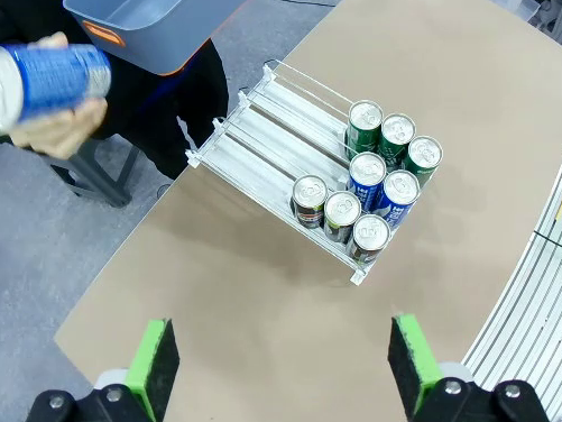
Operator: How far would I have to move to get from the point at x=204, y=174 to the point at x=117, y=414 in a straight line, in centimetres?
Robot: Estimated: 66.1 centimetres.
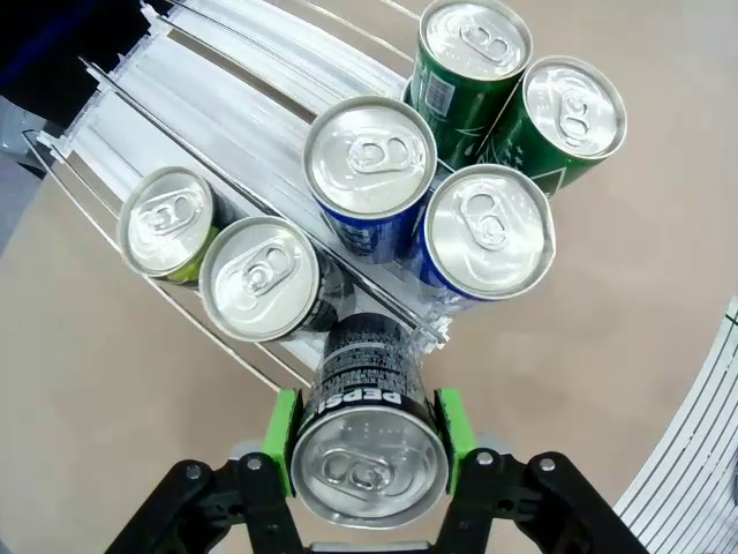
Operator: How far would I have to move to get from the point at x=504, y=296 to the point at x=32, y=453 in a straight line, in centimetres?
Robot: Estimated: 43.8 centimetres.
